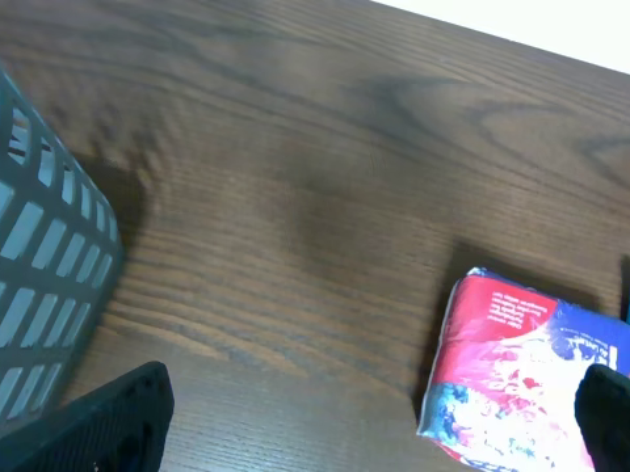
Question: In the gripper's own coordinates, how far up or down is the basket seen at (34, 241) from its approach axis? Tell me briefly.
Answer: Move the gripper 2.9 cm down.

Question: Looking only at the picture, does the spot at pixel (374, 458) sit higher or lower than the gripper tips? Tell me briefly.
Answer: In the picture, the spot at pixel (374, 458) appears lower than the gripper tips.

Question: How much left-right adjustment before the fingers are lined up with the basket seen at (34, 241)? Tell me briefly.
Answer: Should be 17.9 cm left.

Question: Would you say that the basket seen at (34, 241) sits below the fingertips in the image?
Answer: No.

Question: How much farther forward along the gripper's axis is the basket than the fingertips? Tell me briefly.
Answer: About 12.8 cm along the axis.

